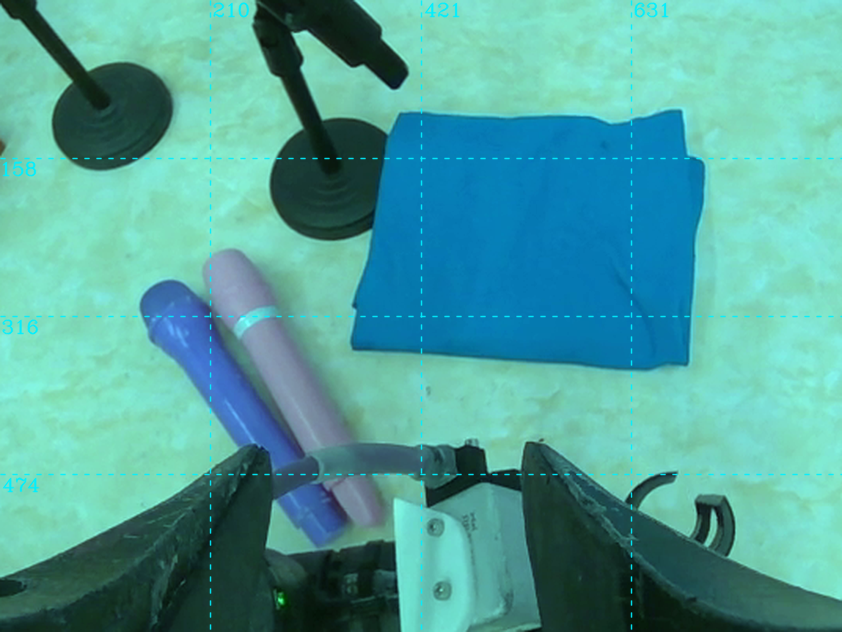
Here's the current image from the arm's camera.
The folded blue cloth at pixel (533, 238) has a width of 23.5 cm.
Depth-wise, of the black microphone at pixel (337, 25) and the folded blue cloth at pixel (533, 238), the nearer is the black microphone.
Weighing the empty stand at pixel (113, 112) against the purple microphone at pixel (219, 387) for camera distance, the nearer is the purple microphone.
